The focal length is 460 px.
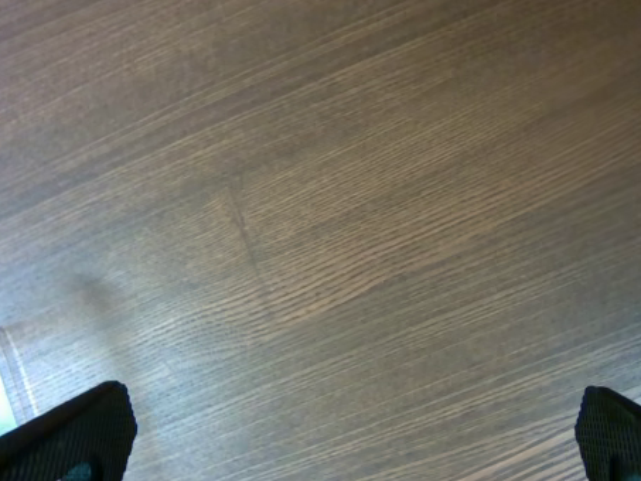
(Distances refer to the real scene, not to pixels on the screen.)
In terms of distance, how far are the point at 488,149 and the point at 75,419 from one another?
264 mm

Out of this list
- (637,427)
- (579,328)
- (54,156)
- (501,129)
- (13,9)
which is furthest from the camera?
(13,9)

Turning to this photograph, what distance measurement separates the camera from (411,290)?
10.92 inches

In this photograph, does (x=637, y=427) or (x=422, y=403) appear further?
(x=422, y=403)

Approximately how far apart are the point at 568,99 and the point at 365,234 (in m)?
0.15

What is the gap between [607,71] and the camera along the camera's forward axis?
0.901 ft

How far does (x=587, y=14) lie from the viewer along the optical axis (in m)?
0.28

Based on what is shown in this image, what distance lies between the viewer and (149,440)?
29.4 centimetres

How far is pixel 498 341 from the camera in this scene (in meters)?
0.26

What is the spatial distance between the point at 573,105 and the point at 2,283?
0.40m

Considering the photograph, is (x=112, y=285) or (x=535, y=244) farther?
(x=112, y=285)

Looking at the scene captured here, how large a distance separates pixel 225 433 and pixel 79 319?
4.86 inches

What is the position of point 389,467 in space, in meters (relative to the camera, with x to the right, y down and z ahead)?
(0.041, 0.133, 0.265)

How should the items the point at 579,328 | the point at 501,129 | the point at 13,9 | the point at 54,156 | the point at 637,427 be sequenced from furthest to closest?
the point at 13,9 → the point at 54,156 → the point at 501,129 → the point at 579,328 → the point at 637,427

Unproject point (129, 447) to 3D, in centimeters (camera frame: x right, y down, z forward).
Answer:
(-3.9, 4.3, 9.8)

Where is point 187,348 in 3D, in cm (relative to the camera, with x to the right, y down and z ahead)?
(-8.3, 6.8, 29.8)

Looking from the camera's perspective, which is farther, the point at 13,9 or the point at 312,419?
the point at 13,9

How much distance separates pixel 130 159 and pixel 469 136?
0.23 metres

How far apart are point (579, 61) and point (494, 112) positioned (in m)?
0.06

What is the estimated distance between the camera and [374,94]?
0.30 meters

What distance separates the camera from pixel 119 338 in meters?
0.31

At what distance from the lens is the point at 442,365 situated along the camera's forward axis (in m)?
0.27

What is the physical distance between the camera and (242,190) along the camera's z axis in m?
0.31
